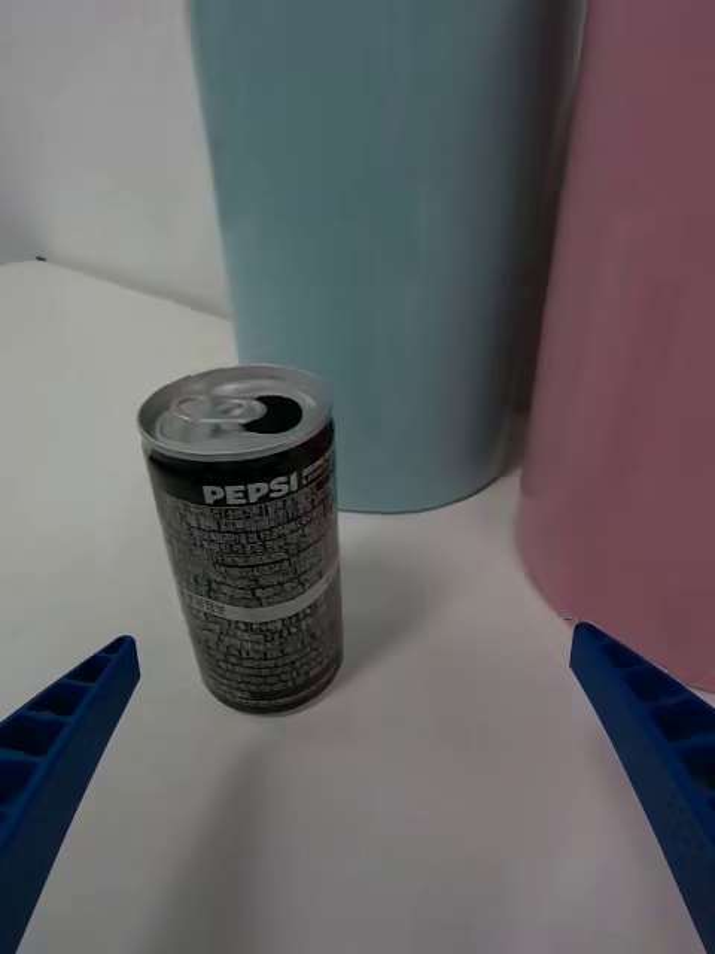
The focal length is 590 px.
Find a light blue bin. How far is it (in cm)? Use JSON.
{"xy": [374, 237], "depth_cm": 21.3}
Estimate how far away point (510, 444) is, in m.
0.33
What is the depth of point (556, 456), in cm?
21.1
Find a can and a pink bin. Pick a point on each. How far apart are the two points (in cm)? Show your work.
Can: pixel (256, 559), depth ≈ 15.6 cm
Pink bin: pixel (641, 298), depth ≈ 15.7 cm
Offset in the image plane ≈ 12.5 cm
Depth offset = 15.7 - 15.6 = 0.1 cm
Total distance = √(offset in the image plane² + depth offset²) = √(12.5² + 0.1²) = 12.5 cm
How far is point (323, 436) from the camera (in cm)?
15.5
